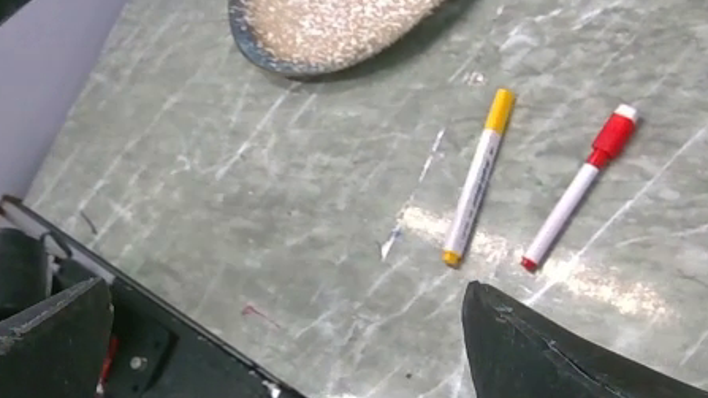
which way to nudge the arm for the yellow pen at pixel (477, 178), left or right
right
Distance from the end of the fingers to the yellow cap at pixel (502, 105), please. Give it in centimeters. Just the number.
31.3
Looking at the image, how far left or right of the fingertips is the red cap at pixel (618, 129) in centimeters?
right 18.6
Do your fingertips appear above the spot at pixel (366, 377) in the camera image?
yes
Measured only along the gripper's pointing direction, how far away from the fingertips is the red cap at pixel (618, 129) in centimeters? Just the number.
19.2
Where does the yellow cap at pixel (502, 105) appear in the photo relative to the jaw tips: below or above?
above
